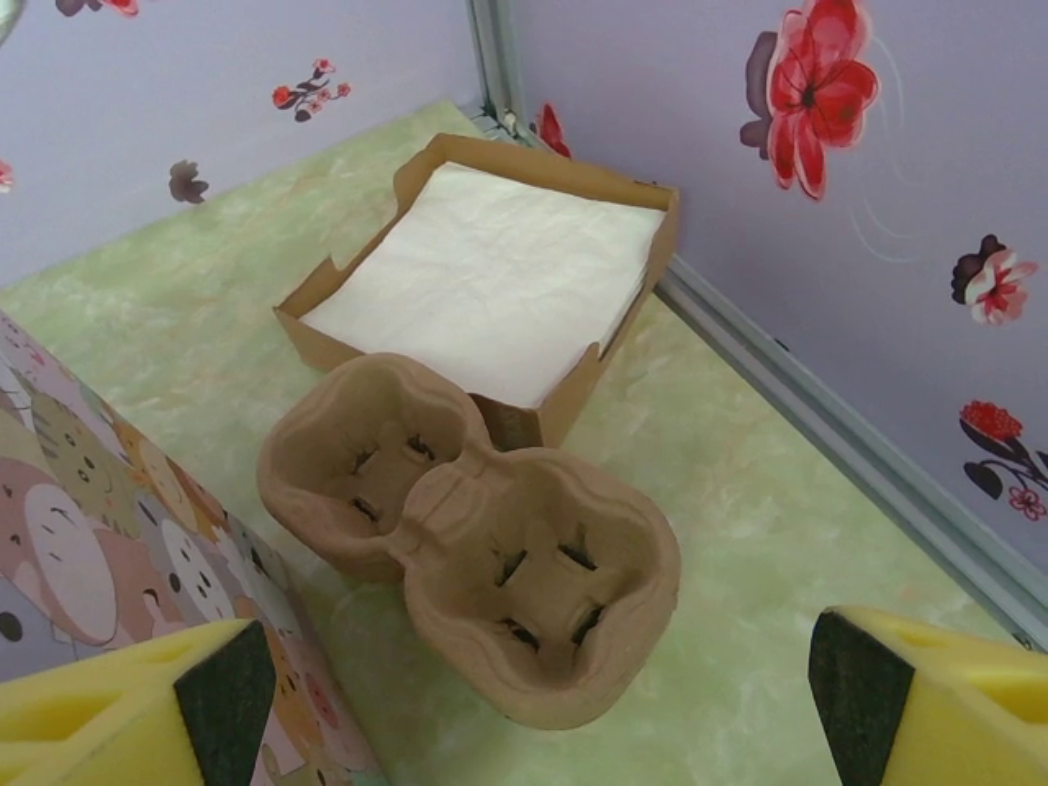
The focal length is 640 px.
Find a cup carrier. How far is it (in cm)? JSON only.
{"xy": [475, 541], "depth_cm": 29.3}
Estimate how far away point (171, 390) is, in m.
0.460
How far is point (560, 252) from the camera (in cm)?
44.5
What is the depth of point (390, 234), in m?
0.486
